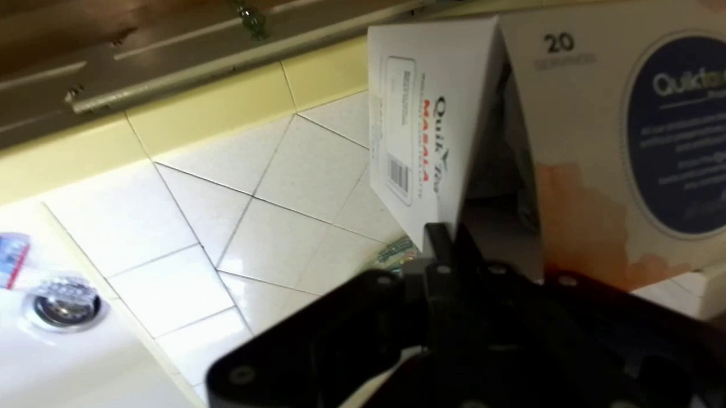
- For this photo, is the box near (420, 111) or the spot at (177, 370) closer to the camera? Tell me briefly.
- The box near (420, 111), I think.
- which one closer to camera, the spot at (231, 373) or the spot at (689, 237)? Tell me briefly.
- Looks like the spot at (231, 373).
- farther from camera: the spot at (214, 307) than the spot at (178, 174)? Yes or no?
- Yes.
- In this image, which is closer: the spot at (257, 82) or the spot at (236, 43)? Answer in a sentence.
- That's the spot at (257, 82).
